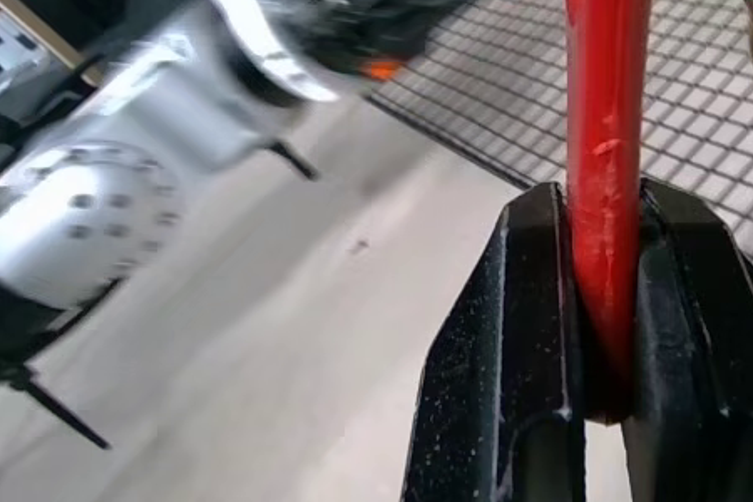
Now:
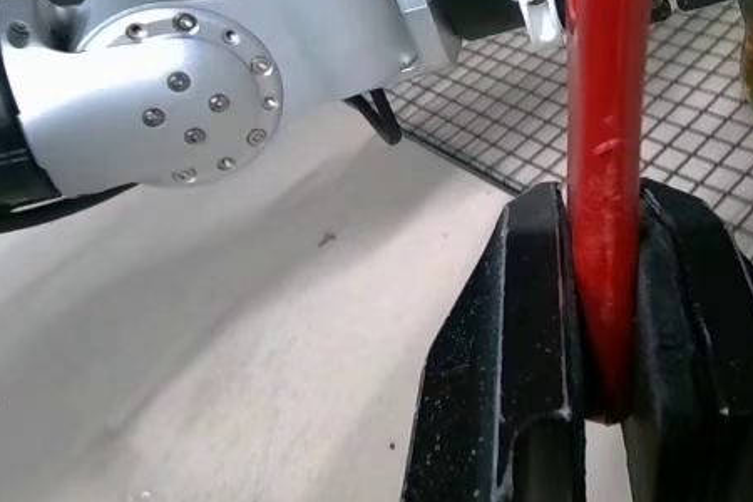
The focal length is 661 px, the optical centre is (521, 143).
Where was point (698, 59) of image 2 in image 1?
[716, 35]
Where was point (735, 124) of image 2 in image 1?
[750, 104]
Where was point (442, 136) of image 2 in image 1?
[463, 136]
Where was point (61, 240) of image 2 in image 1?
hidden
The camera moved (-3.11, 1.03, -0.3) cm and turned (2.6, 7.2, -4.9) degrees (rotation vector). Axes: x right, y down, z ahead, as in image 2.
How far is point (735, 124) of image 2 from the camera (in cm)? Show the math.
In image 1: (750, 104)
Lens distortion: small
With the camera's turn undone = (750, 104) rotated by (-2.6, -7.2, 4.9) degrees = (661, 150)
Shift in x = 661 − 735 = -74 px
Pixels from centre = 661 − 521 = 140 px
Depth = (focal length × move right − pixels from centre × move ahead) ÷ shift = (661 × (-3.11) − 140 × (-0.3)) ÷ (-74) = (-2055.71 − (-42)) ÷ (-74) = -2013.71 ÷ (-74) = 27.2 cm
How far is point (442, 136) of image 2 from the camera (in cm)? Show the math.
In image 1: (463, 136)
Lens distortion: small
With the camera's turn undone = (463, 136) rotated by (-2.6, -7.2, 4.9) degrees = (377, 158)
Shift in x = 377 − 442 = -65 px
Pixels from centre = 377 − 521 = -144 px
Depth = (focal length × move right − pixels from centre × move ahead) ÷ shift = (661 × (-3.11) − (-144) × (-0.3)) ÷ (-65) = (-2055.71 − 43.2) ÷ (-65) = -2098.91 ÷ (-65) = 32.3 cm
